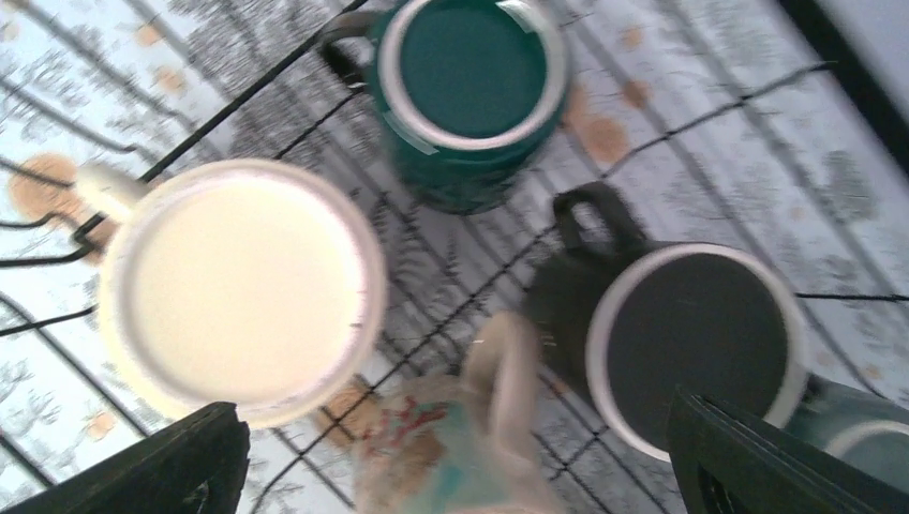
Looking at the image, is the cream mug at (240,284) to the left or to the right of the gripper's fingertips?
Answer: left
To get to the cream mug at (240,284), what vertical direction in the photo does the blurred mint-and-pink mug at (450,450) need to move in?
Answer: up
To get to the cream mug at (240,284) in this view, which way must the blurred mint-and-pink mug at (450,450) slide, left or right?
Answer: left
